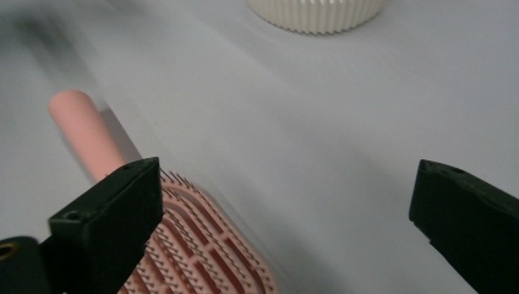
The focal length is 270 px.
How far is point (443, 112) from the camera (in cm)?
18.4
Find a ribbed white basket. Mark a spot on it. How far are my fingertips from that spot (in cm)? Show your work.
Where the fingertips would meet: pixel (279, 167), depth ≈ 11.2 cm
Ribbed white basket: pixel (310, 16), depth ≈ 22.3 cm
Forward = object depth − fingertip depth = 22.3 − 11.2 = 11.1 cm
Right of the fingertips ≈ 3.5 cm
Down from the fingertips ≈ -11.9 cm
Straight-line distance = √(forward² + right² + down²) = √(11.1² + 3.5² + (-11.9)²) = 16.6 cm
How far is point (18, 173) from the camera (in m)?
0.199
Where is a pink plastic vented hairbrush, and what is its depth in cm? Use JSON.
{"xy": [201, 260], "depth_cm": 13.9}
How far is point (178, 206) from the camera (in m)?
0.156
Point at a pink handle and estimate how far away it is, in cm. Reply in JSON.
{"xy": [76, 116], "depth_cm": 18.5}
